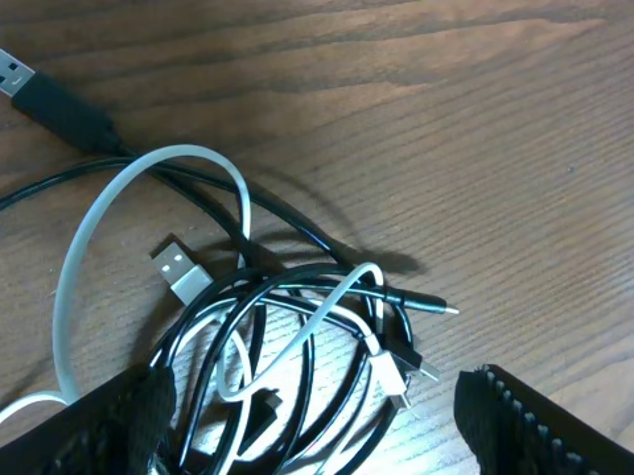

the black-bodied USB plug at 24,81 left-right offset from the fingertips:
left: 96 mm
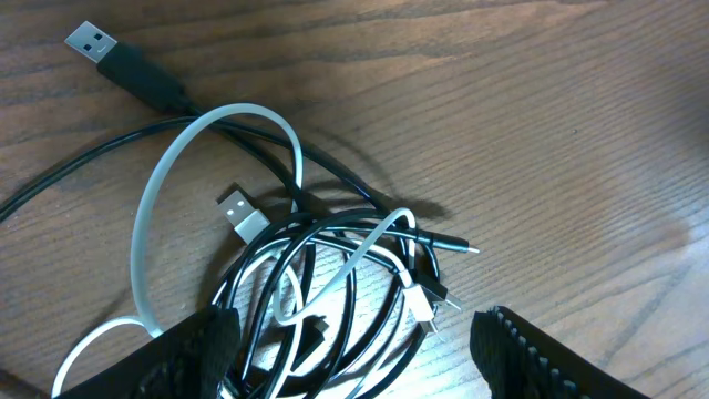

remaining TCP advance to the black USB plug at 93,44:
76 mm
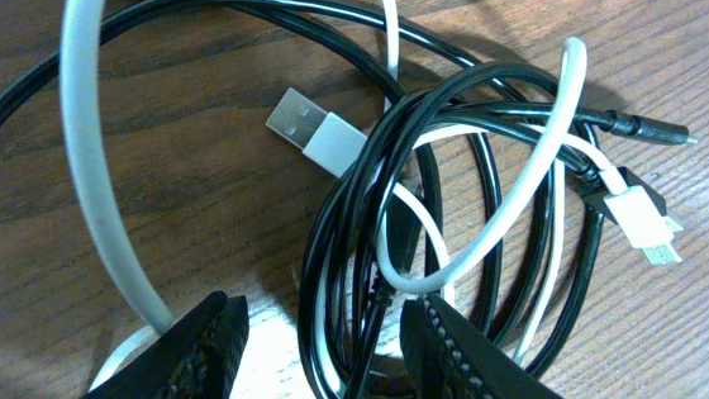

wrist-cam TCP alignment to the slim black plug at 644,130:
right: 101 mm; up: 27 mm
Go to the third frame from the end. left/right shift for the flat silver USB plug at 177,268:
left: 53 mm
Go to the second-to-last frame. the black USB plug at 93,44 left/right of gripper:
left
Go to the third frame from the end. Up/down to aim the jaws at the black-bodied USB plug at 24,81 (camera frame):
up
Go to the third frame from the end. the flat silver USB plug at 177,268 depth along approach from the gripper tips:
71 mm
